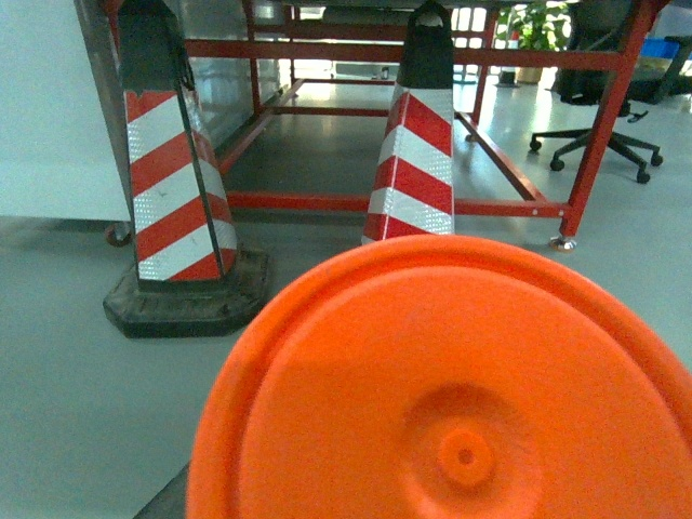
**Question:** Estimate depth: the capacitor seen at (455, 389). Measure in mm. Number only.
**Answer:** 80

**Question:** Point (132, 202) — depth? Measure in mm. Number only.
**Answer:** 903

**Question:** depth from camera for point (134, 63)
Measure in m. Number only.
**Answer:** 0.800

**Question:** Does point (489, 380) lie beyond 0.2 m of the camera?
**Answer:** no

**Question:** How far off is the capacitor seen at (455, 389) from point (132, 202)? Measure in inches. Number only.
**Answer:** 38.1

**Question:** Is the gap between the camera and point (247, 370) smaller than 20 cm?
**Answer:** yes

